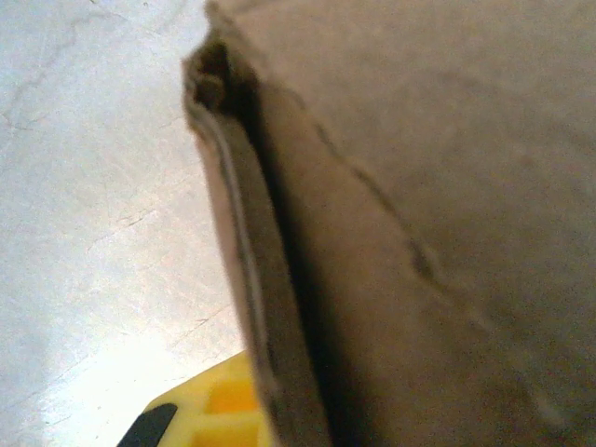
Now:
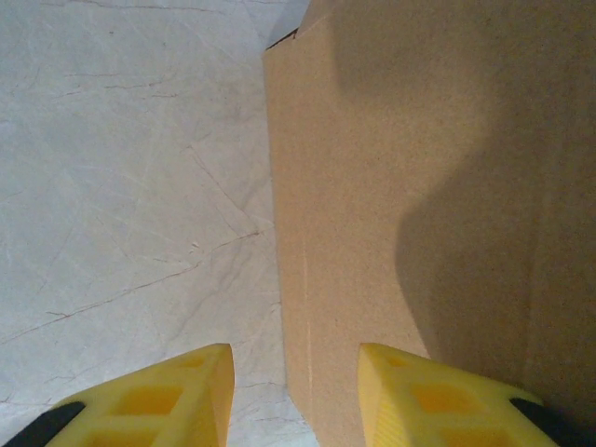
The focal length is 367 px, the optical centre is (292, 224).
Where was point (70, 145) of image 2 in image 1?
[189, 213]
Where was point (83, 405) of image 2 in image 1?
on the gripper
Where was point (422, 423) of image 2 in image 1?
on the gripper
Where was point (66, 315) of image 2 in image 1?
[206, 319]
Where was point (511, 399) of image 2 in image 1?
on the gripper
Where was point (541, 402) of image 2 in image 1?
on the gripper
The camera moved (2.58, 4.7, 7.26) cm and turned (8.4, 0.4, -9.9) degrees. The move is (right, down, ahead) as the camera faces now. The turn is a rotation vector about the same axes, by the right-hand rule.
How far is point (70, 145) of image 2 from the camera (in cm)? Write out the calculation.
Same point in image 1: (189, 213)
Lens distortion: small
With the camera's turn undone = (189, 213) rotated by (-8.4, -0.4, 9.9) degrees = (185, 249)
Disparity in x = 185 - 70 = 115 px
Pixels from centre = 185 - 292 = -107 px
Depth = (focal length * move right - pixels from centre * move ahead) / disparity = (367 * 2.58 - (-107) * 7.26) / 115 = (946.86 - (-776.82)) / 115 = 1723.68 / 115 = 15.0 cm
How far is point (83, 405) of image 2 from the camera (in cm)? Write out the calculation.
Same point in image 1: it moves with the camera, so can't triangulate
Estimated depth ~ 6.2 cm
